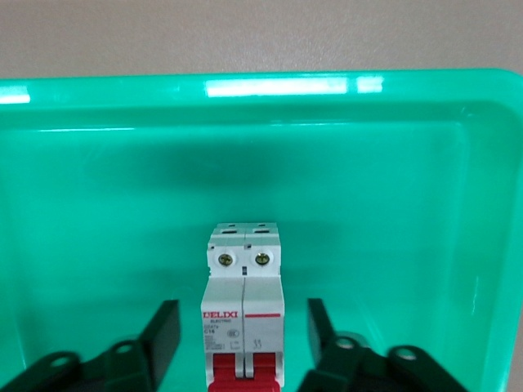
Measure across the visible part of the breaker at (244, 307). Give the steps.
Physical size ≈ 3.5 cm
Edges: (201, 307), (283, 307)
Size in the image = 283 − 201 = 82 px
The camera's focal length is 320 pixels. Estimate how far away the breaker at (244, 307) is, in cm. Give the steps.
Depth = focal length × physical size ÷ size in the image = 320 × 3.5 ÷ 82 = 13.7 cm
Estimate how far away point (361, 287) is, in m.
0.202
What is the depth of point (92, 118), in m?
0.167
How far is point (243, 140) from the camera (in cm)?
17.9
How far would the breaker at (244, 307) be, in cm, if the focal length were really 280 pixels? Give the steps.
Depth = focal length × physical size ÷ size in the image = 280 × 3.5 ÷ 82 = 12.0 cm
